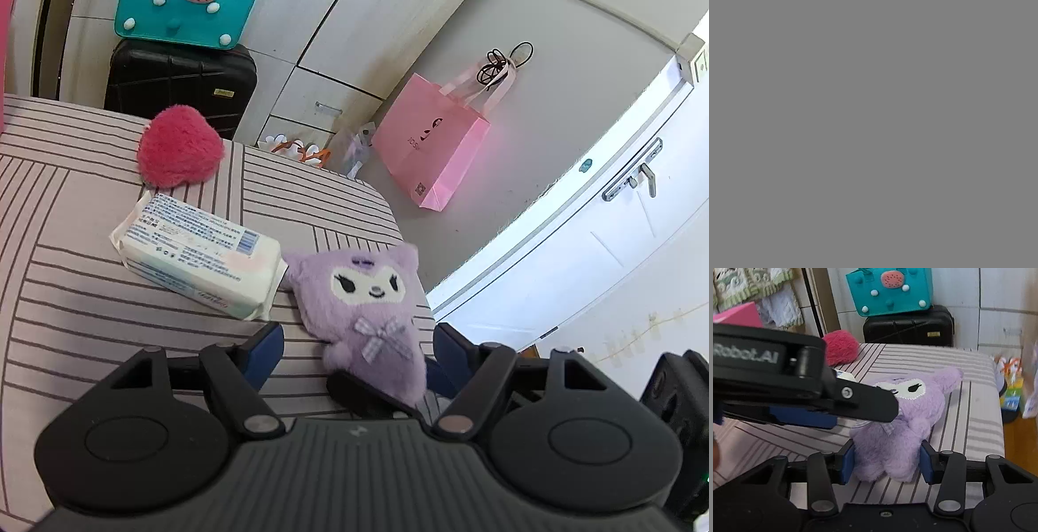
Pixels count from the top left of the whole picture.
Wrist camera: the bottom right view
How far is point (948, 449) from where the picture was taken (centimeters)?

Looking through the camera, point (948, 449) is about 15.7 cm away.

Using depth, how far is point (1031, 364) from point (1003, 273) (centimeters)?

The actual distance between point (1031, 364) and point (1003, 273) is close to 43.2 cm.

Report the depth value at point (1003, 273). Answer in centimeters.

From the lens, point (1003, 273) is about 67.7 cm away.

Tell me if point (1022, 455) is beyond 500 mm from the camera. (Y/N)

Y

